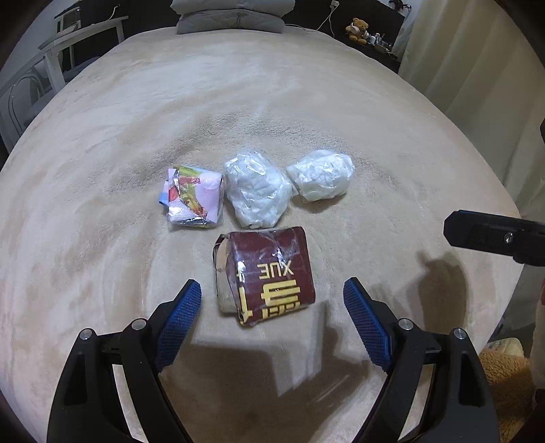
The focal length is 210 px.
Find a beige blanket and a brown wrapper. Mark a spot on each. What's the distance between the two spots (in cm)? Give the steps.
Beige blanket: at (239, 102), depth ~ 22.4 cm
Brown wrapper: at (264, 274), depth ~ 12.0 cm
Gap in the image plane ~ 18.4 cm
Depth gap = 22.4 - 12.0 = 10.4 cm
Total distance = sqrt(gap in the image plane**2 + depth gap**2) = sqrt(18.4**2 + 10.4**2) = 21.1 cm
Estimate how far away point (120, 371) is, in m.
0.085
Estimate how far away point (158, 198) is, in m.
0.159
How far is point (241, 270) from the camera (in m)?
0.117
